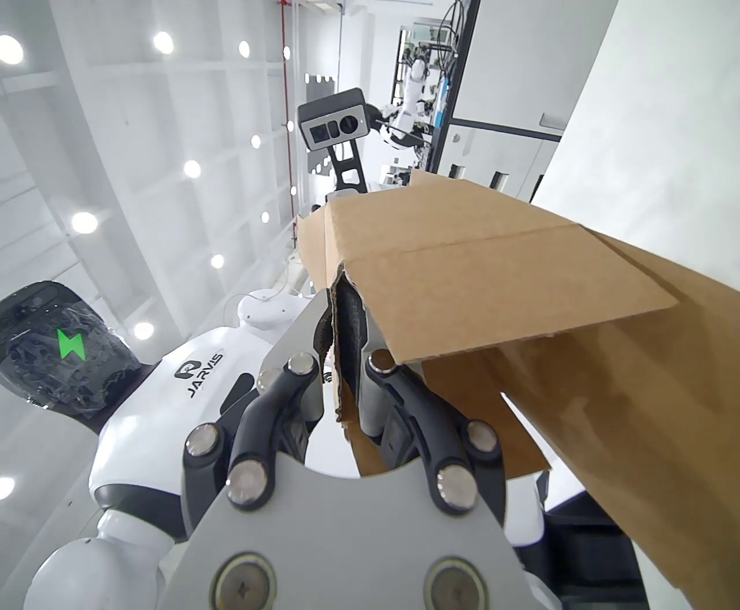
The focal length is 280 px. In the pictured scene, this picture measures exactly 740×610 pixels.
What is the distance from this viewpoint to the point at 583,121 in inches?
18.51

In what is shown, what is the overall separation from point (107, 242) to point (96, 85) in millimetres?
1657

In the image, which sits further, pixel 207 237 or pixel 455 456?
pixel 207 237

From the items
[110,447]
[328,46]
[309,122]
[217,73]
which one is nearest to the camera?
[309,122]

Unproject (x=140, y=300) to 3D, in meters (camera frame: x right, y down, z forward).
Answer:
(-2.900, 0.037, 3.611)

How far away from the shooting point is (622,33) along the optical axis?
37.4 centimetres

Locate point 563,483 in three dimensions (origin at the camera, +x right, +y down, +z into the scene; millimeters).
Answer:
(585, 528, 740)

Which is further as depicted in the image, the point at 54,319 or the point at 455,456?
the point at 54,319

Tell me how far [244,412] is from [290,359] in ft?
0.066

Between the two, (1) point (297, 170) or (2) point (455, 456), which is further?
(1) point (297, 170)

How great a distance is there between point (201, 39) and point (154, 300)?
366.8 centimetres

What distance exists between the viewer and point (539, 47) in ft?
2.002

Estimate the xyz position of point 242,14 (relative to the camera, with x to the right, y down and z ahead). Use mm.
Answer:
(-1841, -4509, 4054)

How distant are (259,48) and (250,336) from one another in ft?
20.420

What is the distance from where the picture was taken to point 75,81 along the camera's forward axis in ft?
7.860

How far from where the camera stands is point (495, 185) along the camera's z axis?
2.874 feet

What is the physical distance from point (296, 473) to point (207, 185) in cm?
498.6

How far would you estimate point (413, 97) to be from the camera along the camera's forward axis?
5.662 feet

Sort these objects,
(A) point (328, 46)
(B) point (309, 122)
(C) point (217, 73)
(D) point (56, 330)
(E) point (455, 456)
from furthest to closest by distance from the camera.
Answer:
1. (A) point (328, 46)
2. (C) point (217, 73)
3. (D) point (56, 330)
4. (B) point (309, 122)
5. (E) point (455, 456)

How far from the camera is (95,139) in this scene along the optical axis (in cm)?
269.6

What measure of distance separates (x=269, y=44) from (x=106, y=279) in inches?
192.04

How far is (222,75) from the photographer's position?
13.171ft

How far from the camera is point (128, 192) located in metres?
3.123
